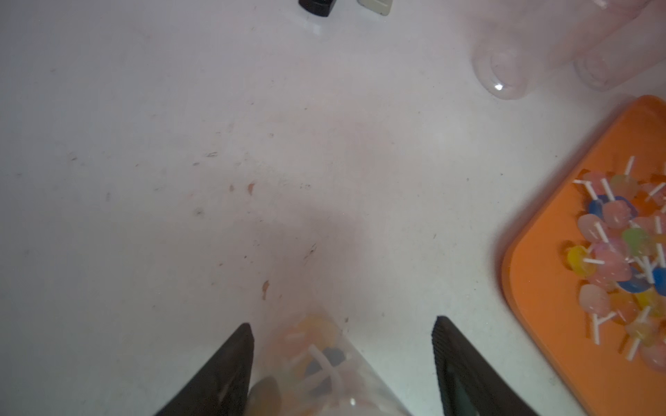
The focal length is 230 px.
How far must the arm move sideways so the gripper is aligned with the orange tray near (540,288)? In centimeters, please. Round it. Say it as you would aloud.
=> right sixteen centimetres
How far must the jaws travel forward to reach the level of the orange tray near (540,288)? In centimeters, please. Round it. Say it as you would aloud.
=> seven centimetres
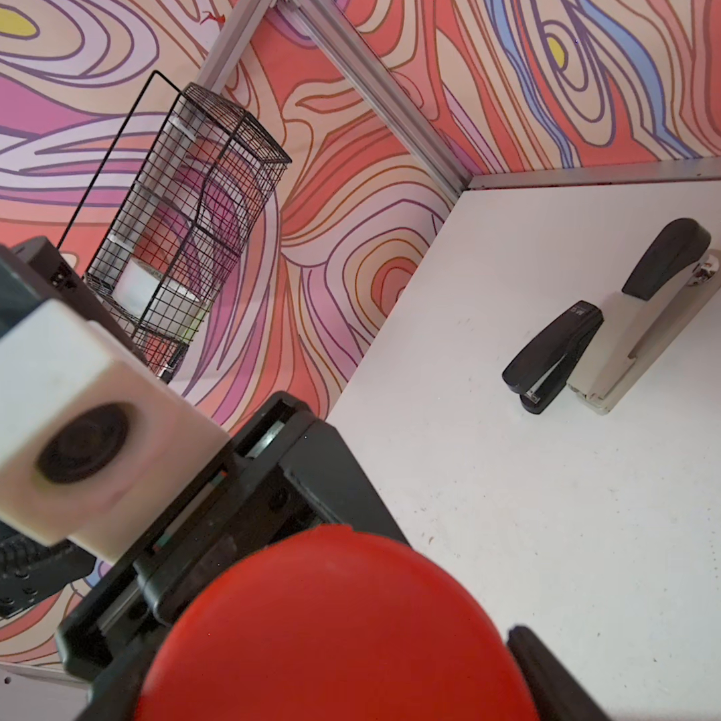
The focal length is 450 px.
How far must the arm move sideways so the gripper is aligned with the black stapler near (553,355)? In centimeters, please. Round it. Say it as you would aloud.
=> right nineteen centimetres
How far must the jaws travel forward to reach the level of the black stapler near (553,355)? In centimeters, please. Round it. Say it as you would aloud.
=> thirty-two centimetres
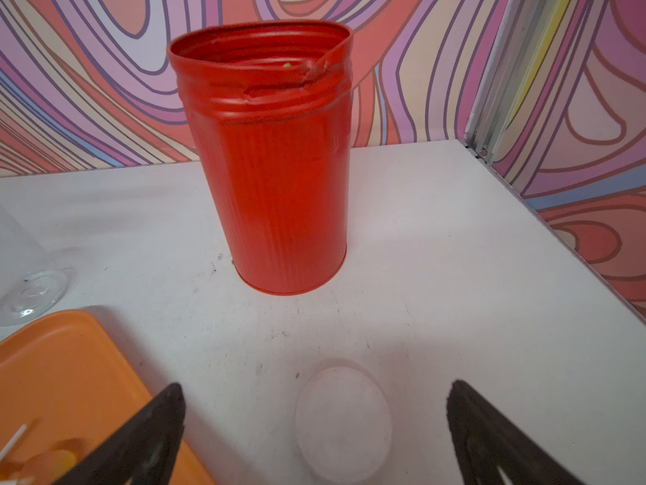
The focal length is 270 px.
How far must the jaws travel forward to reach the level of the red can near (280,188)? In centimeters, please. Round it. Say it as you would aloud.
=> nine centimetres
